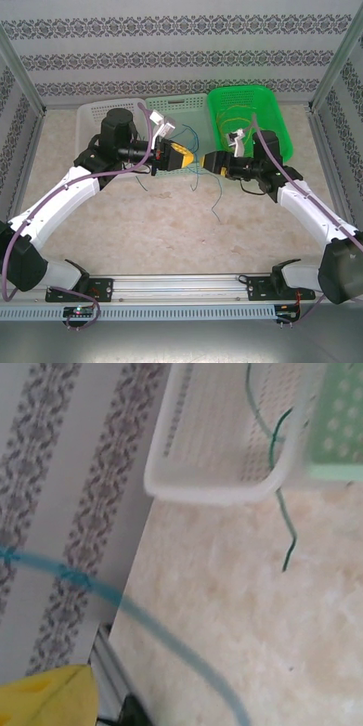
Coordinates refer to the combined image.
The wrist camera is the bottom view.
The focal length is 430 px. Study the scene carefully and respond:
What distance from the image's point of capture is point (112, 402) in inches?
29.22

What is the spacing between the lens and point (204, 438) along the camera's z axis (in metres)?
0.514

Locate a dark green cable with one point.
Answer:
[271, 450]

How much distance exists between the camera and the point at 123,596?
0.769 m

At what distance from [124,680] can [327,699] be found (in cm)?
41.0

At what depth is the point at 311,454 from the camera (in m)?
0.287

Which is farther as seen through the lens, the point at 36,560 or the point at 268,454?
the point at 36,560

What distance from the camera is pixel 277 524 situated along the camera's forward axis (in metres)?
0.433

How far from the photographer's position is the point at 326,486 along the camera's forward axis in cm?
38.2

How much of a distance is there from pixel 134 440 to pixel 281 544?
0.438 metres

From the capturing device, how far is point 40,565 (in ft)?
2.518

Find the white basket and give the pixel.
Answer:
[217, 482]

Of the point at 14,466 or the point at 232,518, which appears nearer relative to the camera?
the point at 232,518

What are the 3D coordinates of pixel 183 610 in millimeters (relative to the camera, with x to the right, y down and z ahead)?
(4, 86, 567)

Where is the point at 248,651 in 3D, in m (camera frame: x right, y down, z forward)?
(0.068, 0.108, 0.430)

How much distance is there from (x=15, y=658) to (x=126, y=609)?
21.9 cm

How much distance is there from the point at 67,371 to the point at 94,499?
0.216 meters

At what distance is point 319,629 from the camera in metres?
0.354

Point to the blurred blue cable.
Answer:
[178,649]

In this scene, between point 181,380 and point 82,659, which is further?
point 82,659
